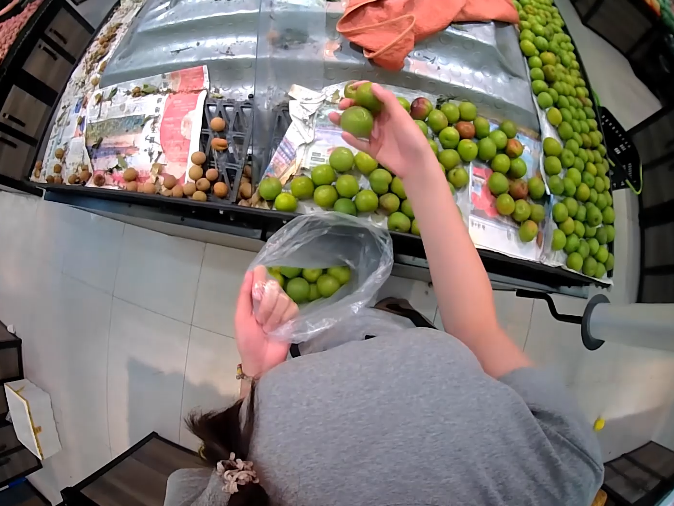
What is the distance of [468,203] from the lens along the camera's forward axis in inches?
18.19

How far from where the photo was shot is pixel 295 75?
17.92 inches

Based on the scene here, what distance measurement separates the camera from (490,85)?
43.7 centimetres

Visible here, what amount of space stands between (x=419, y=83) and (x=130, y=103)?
608 millimetres

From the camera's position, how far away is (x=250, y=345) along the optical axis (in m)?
0.30

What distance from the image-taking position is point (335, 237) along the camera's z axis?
47.1 centimetres

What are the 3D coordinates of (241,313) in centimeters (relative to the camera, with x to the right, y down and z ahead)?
(-10.2, 6.6, 30.5)

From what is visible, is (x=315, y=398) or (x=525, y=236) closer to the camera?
(x=315, y=398)

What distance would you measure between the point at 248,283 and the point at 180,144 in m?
0.36

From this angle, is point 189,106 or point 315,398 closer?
point 315,398

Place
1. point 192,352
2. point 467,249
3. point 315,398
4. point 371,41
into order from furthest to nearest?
point 192,352
point 371,41
point 467,249
point 315,398

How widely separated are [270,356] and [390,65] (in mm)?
470

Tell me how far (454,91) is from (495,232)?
259mm

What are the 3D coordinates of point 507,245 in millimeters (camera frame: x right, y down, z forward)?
(300, -12, 458)

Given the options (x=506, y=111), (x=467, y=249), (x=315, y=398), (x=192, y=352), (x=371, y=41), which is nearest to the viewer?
(x=315, y=398)

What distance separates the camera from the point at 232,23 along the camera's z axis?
426 mm

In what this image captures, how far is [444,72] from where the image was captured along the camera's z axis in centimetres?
43.7

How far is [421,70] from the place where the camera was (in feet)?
1.43

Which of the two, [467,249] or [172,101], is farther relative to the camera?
[172,101]

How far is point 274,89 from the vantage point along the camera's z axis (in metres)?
0.48

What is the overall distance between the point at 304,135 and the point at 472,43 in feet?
1.22

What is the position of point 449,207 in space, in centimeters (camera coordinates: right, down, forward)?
(13.4, -5.3, 33.1)

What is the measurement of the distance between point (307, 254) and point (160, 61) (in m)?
0.53
